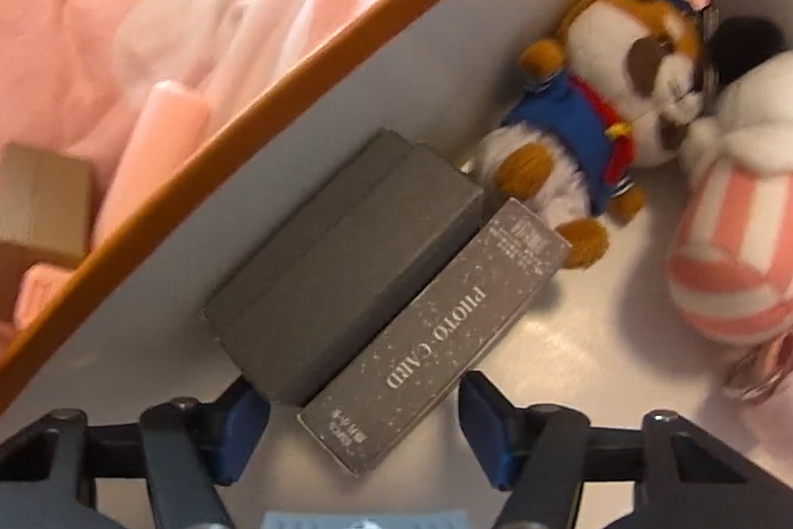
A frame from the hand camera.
A tray lid slides in from the camera's right side. Which is hidden last: the striped plush at pixel <752, 255> or the dog plush at pixel <615, 91>?
A) the striped plush B) the dog plush
Answer: B) the dog plush
After flipping this image so top swaps with bottom, is the dog plush at pixel <615, 91> on the right or left?
A) right B) left
Answer: A) right
